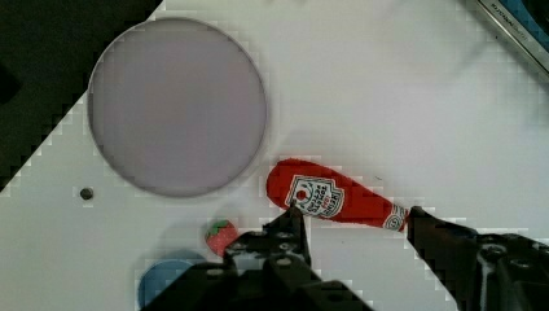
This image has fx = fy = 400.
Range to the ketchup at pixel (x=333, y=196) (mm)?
529 mm.
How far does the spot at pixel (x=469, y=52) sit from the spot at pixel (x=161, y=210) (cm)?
47.7 cm.
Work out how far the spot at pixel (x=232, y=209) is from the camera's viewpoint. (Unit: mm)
557 mm.
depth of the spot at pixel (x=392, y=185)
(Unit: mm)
551 mm.
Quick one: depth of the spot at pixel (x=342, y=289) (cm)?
8.9 cm.
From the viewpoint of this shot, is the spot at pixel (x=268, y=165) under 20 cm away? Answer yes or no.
No.
